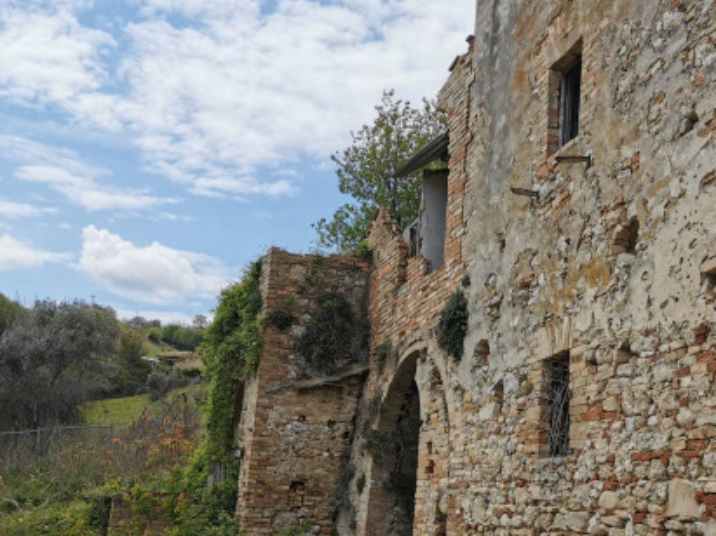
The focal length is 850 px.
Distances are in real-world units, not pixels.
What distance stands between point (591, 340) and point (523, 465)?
5.63 ft

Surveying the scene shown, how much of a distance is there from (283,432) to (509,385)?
18.7ft

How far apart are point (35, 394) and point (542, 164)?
21711 millimetres

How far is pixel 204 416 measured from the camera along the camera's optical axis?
52.0 ft

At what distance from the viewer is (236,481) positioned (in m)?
14.4

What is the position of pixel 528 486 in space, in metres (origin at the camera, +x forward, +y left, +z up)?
(8.33, -1.70, -2.18)

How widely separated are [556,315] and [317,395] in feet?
21.6

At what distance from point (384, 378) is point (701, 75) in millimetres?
7710

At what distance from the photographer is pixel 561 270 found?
8.33m

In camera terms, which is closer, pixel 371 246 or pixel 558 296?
pixel 558 296

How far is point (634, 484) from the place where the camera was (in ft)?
21.6

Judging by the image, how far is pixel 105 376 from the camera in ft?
99.4

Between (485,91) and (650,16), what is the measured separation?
3.76m

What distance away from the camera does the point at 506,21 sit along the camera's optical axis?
422 inches

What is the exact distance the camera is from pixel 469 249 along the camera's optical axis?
421 inches

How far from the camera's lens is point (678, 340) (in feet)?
20.8

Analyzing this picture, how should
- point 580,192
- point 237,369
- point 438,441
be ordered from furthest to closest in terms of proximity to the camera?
point 237,369, point 438,441, point 580,192

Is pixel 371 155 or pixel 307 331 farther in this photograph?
pixel 371 155

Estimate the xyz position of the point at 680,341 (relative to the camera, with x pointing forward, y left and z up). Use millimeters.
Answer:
(6330, -2452, -563)

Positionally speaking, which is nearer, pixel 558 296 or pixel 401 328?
pixel 558 296

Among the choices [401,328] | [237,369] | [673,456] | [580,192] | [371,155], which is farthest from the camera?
[371,155]

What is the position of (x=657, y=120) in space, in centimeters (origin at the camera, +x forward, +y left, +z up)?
(711, -253, 124)

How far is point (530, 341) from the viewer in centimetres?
877
